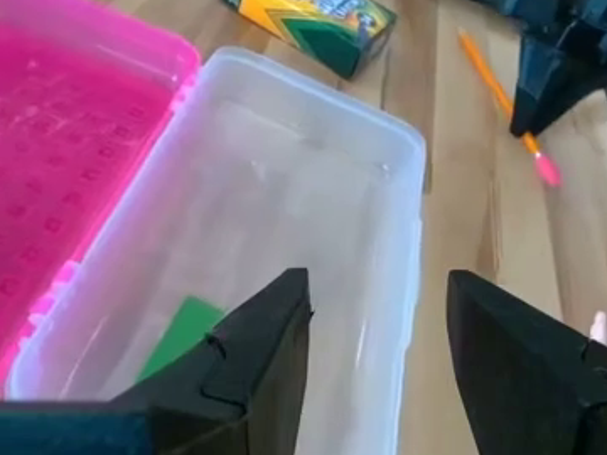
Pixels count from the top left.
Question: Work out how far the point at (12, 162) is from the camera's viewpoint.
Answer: ~26.3 centimetres

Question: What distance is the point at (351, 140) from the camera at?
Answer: ~32.6 centimetres

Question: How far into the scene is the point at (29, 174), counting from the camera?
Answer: ~26.2 centimetres

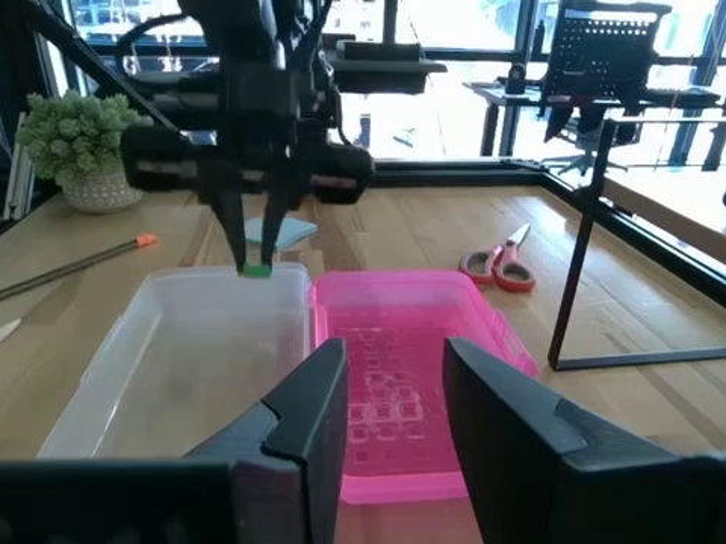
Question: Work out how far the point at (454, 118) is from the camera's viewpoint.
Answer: ~233.8 centimetres

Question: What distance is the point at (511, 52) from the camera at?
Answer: ~226.9 centimetres

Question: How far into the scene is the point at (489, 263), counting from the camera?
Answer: ~50.5 centimetres

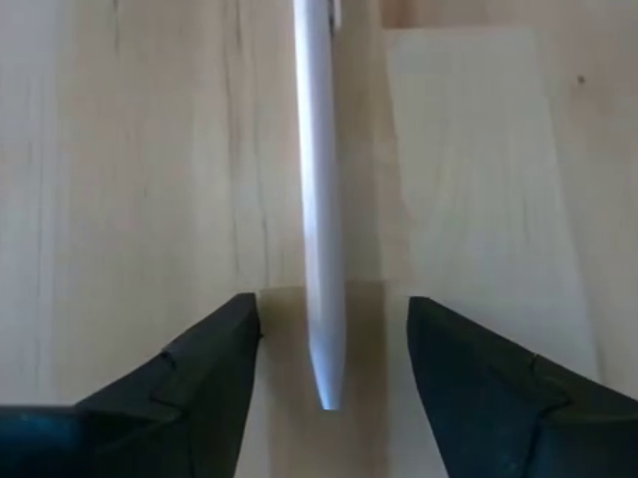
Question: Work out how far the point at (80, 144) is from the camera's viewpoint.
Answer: ~10.4 centimetres

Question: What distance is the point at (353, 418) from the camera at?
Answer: ~10.0 centimetres

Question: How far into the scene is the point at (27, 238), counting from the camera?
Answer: ~10.0 centimetres

